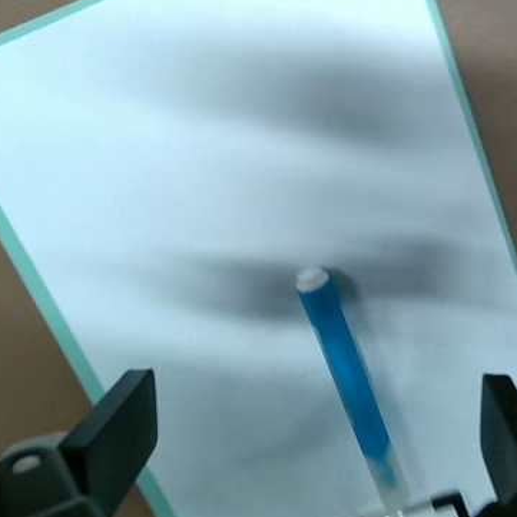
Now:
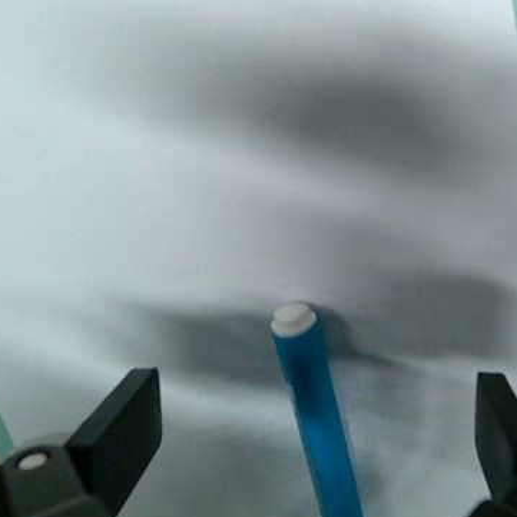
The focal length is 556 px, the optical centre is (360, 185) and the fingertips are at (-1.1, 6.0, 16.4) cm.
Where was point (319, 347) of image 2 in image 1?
[333, 298]
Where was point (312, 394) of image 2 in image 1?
[333, 336]
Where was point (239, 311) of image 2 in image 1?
[267, 269]
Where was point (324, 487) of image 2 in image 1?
[351, 407]
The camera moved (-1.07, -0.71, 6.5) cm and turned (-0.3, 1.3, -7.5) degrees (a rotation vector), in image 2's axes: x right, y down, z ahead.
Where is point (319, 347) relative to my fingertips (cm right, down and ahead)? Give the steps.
Match in image 1: (333, 298)
Lens distortion: small
Without the rotation = (333, 298) rotated by (0.3, -1.3, 7.5) degrees = (306, 290)
Shift in y = 290 - 347 = -57 px
Pixels from centre = 290 - 185 = 105 px
Depth = (focal length * move down - pixels from centre * move ahead) / shift = (556 * (-0.71) - 105 * 6.5) / (-57) = (-394.76 - 682.5) / (-57) = -1077.26 / (-57) = 18.9 cm
Right of the camera = (x - centre x) * depth / focal length = (319 - 360) * 18.9 / 556 = -1.4 cm
Down from the camera = (y - centre y) * depth / focal length = (347 - 185) * 18.9 / 556 = 5.5 cm
Offset = (right, down, depth) - fingertips = (-1.4, 5.5, 18.9) - (-1.1, 6.0, 16.4) = (-0.3, -0.5, 2.5) cm
Is that point where the fingertips would close? no
